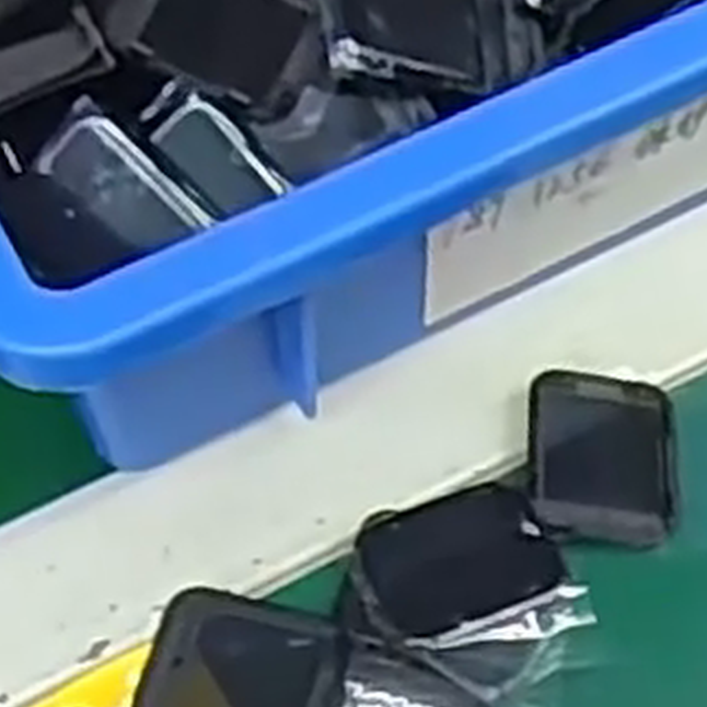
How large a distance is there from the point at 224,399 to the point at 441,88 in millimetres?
79

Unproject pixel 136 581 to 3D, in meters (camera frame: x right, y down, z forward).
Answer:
(-0.046, 0.048, 0.326)

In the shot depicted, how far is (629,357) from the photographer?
0.351m

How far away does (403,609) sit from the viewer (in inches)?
12.46

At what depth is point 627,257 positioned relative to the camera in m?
0.365

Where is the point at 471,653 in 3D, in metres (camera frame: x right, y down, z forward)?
(0.024, 0.061, 0.313)

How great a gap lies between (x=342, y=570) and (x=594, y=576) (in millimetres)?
52

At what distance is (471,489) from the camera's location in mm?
331

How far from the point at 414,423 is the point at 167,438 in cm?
5.4

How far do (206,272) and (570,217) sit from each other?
0.103 metres

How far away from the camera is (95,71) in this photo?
29.6cm

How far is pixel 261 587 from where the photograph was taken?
0.324 m

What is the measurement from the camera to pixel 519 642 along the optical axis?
1.035 ft

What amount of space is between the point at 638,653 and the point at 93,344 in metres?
0.129

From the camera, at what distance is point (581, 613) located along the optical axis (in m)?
0.319

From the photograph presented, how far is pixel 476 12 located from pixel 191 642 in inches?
5.72

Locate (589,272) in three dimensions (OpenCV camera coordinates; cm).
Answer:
(5.4, -1.8, 36.1)

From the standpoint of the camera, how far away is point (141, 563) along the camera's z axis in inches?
12.91
